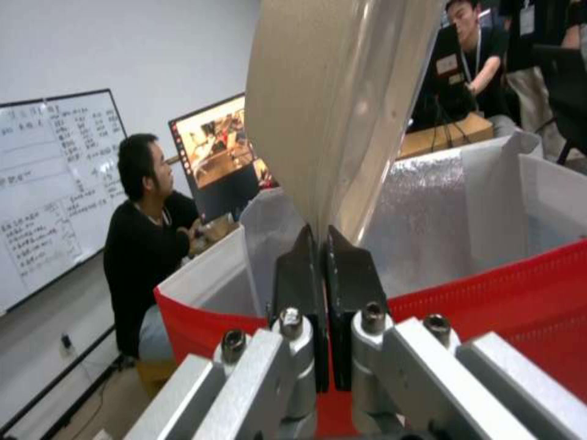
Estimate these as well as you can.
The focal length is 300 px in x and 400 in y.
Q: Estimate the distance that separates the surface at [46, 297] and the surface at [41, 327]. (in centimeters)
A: 14.9 cm
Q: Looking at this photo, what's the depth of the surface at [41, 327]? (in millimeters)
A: 1986 mm
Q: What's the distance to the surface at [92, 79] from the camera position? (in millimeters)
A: 2367 mm
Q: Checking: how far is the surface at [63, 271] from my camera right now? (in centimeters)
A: 197.1 cm
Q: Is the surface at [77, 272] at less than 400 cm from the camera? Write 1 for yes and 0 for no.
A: 1
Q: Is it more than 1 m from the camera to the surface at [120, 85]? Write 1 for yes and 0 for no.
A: 1
